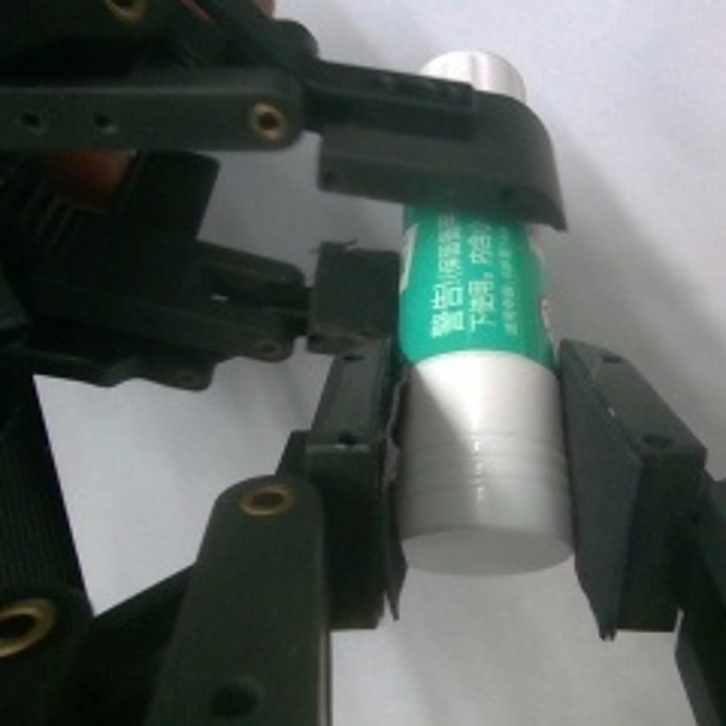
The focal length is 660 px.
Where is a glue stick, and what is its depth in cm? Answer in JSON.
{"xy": [479, 491], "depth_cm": 7.3}
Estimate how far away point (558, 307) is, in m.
0.195
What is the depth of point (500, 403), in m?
0.077
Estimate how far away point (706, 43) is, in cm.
21.1
